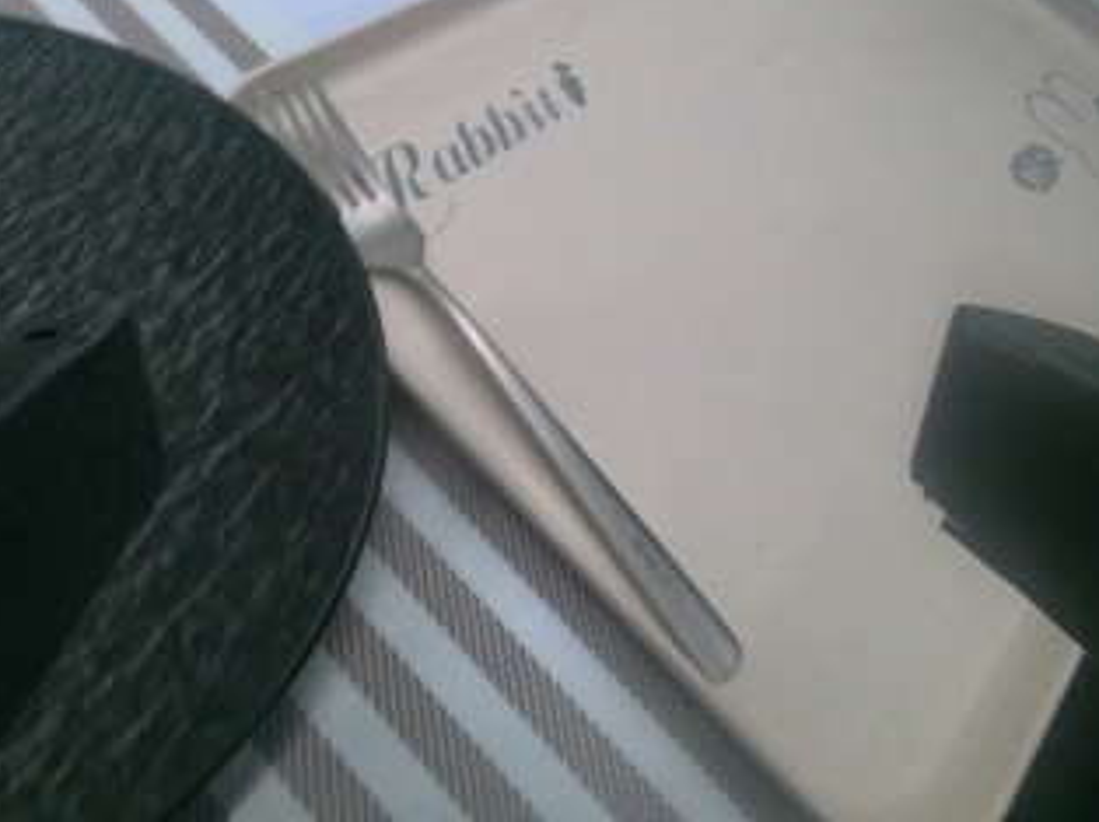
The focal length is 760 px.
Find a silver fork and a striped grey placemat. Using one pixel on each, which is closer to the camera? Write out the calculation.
Silver fork: pixel (302, 117), depth: about 22.6 cm
Striped grey placemat: pixel (481, 708), depth: about 16.8 cm
Compare the depths: 16.8 < 22.6
Answer: striped grey placemat
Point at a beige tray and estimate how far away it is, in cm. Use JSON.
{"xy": [715, 246], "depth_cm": 24.0}
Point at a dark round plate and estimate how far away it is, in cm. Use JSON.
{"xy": [1, 176], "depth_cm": 18.5}
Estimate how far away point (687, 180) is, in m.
0.25
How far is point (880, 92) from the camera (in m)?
0.29
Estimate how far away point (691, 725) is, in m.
0.18
